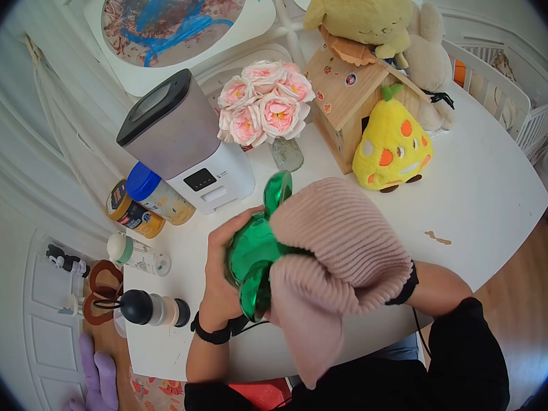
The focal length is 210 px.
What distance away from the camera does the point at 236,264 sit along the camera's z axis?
0.205 meters

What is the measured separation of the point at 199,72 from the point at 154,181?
306mm

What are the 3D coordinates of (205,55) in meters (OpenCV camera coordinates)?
(-0.175, -0.380, 0.416)

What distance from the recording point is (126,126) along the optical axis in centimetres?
32.1

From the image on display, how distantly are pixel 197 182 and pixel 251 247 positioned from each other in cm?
30.0

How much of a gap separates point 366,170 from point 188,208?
459 mm

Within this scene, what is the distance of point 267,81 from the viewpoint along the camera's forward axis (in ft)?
1.012

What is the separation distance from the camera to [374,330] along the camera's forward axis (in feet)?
0.991

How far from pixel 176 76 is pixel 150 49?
175 mm

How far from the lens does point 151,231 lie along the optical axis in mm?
574

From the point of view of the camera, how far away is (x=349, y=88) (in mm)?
322

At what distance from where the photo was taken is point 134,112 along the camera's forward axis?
0.348 meters

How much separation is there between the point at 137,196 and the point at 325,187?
18.38 inches

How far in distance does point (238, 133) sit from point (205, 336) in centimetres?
34.6

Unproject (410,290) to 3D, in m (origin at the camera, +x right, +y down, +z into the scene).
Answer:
(0.156, 0.098, 0.190)

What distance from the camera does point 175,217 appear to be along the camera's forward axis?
543 millimetres

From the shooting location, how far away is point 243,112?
343mm

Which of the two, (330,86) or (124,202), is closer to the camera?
(330,86)

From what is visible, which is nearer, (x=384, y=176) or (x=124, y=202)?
(x=384, y=176)

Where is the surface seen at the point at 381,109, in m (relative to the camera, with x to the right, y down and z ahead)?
(0.189, -0.166, 0.306)
